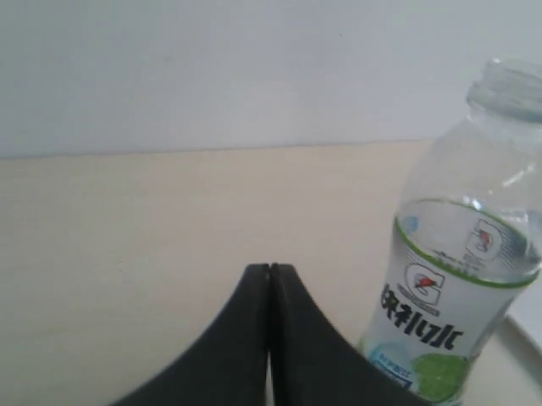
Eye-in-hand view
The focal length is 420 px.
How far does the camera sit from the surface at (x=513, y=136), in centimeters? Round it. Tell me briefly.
About 17 centimeters.

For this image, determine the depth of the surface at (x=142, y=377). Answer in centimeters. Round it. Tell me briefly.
28 centimeters or so.

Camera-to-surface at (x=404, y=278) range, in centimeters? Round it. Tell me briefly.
The camera is 21 centimeters from the surface at (x=404, y=278).

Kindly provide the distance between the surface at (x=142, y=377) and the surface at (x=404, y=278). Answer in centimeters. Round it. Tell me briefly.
18 centimeters

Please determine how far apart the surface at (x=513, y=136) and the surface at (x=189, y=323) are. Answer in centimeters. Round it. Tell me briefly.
It's about 25 centimeters.

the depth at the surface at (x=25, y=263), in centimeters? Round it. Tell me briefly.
36 centimeters from the camera.

